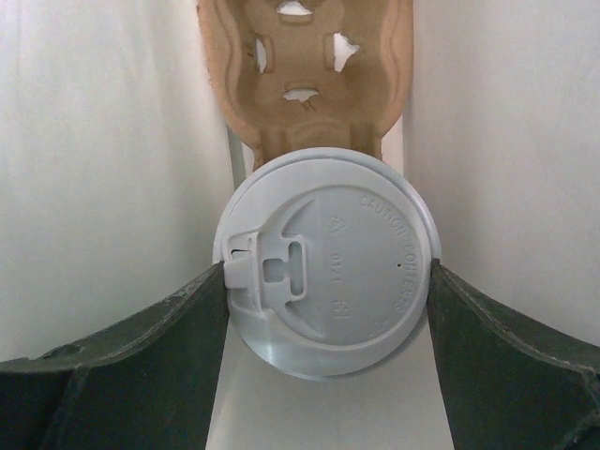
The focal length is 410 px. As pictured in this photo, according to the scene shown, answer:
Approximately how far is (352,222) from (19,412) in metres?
0.108

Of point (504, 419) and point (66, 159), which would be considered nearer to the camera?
point (504, 419)

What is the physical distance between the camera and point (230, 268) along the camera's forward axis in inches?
5.67

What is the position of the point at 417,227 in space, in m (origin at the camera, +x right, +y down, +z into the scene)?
(0.041, 0.001, 0.139)

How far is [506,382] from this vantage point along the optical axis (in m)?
0.077

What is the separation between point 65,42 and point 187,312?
16.7cm

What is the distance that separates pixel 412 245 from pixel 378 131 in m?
0.078

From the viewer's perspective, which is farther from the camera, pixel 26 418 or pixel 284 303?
pixel 284 303

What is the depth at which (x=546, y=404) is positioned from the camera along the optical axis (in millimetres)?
62

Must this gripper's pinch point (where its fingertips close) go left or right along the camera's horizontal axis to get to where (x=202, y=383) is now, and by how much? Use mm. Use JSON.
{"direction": "left", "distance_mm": 37}

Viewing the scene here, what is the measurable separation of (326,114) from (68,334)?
0.189 m

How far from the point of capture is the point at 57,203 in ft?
0.724

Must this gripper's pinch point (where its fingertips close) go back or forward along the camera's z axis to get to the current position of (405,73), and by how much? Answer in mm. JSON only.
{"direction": "forward", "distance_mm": 41}

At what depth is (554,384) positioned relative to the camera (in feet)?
0.195

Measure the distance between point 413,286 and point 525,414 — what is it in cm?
7.3

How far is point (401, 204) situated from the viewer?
138mm

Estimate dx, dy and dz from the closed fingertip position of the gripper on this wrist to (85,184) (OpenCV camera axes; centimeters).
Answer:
(-12.4, -3.9, 7.4)

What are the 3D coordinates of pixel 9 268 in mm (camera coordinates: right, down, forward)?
(-150, 23, 221)

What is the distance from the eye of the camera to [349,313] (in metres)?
0.146

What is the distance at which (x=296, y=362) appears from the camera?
14.8 centimetres

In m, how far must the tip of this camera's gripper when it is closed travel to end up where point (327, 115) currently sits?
0.087

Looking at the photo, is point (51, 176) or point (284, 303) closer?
point (284, 303)

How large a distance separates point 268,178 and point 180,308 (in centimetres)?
5.9

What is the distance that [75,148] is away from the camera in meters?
0.215

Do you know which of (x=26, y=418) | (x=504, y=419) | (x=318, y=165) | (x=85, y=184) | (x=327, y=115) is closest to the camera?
(x=26, y=418)

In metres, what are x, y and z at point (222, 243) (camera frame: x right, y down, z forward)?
(-0.027, 0.007, 0.147)

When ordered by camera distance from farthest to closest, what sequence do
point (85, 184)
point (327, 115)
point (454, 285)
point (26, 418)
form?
point (85, 184) > point (327, 115) > point (454, 285) > point (26, 418)
